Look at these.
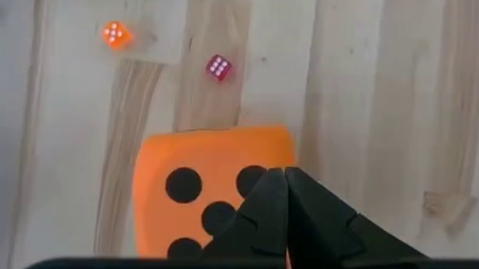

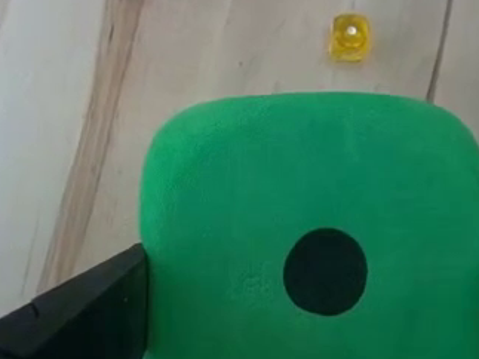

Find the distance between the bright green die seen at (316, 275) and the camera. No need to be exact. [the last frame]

10 cm

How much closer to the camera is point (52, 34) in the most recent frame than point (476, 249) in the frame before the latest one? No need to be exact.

5 cm

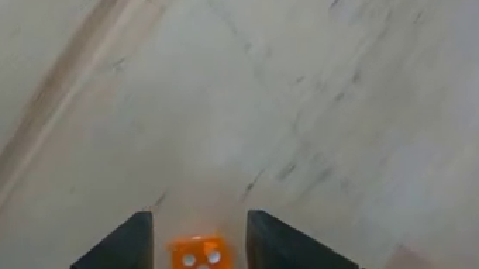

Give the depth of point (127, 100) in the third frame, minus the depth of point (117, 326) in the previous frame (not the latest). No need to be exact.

3 cm

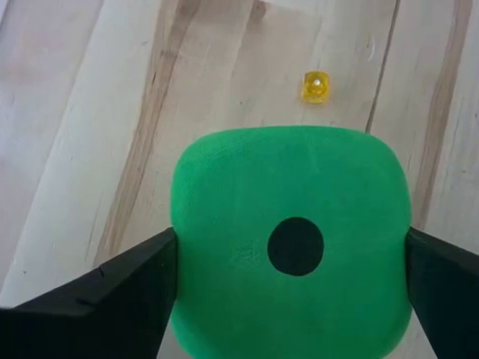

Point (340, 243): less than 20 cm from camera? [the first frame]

yes

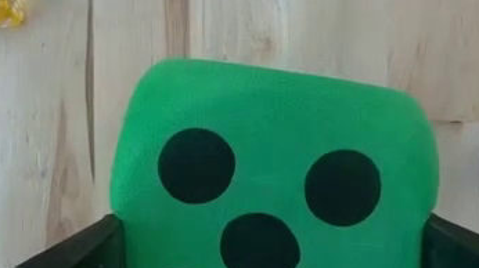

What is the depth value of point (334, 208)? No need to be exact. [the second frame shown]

10 cm

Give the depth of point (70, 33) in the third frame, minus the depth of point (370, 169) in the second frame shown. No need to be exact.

2 cm

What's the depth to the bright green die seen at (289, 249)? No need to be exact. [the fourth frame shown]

10 cm

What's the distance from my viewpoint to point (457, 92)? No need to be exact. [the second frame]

18 cm

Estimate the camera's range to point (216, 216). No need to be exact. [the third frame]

12 cm

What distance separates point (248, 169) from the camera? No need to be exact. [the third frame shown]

12 cm

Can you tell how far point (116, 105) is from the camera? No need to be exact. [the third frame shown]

12 cm

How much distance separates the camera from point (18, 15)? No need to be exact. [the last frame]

20 cm

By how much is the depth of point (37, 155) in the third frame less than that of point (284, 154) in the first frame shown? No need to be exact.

6 cm

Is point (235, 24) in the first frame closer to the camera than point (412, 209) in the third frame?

no

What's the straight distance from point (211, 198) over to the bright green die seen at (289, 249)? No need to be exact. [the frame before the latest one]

3 cm

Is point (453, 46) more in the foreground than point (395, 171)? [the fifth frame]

no

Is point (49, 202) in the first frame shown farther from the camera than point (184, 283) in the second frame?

yes

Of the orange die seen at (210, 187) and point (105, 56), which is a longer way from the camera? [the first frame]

point (105, 56)

